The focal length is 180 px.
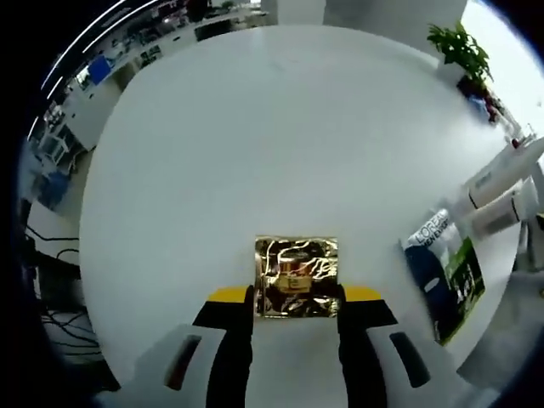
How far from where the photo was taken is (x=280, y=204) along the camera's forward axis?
0.160 m

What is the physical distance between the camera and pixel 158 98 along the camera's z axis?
0.240 metres

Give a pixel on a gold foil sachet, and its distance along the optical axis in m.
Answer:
(296, 276), 0.127 m

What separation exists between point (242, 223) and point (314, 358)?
0.435ft

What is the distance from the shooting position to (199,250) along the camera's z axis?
0.141 m

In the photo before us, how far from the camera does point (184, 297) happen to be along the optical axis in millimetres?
125

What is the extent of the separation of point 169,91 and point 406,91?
0.509 meters

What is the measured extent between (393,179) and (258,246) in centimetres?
15.7

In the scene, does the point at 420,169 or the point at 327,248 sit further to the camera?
the point at 420,169

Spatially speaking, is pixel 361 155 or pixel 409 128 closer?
pixel 361 155

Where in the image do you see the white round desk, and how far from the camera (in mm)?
(255,137), 190 mm

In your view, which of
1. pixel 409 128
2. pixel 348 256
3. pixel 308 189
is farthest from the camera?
pixel 409 128

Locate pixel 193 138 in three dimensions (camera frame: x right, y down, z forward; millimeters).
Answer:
(-121, -88, 189)

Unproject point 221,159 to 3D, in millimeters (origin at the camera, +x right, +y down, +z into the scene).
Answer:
(-73, -54, 177)

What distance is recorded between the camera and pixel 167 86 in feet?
0.848

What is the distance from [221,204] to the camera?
0.158 m

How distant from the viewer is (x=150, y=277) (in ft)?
0.418

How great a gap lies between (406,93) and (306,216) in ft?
1.213

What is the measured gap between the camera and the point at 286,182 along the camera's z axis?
168 mm
